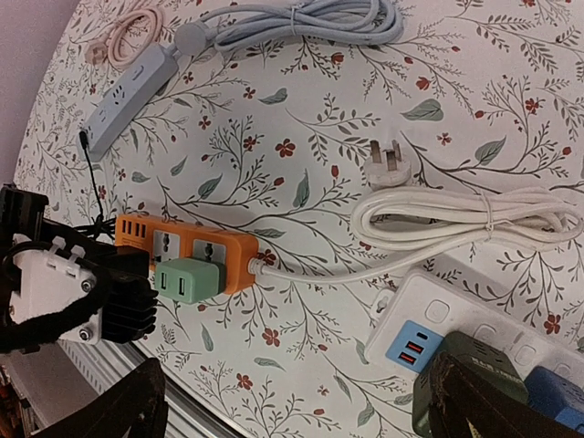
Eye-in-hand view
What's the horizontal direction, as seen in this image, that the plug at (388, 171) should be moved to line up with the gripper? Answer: Left
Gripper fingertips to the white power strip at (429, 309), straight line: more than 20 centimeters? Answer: No
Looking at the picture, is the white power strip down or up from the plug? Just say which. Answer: Down
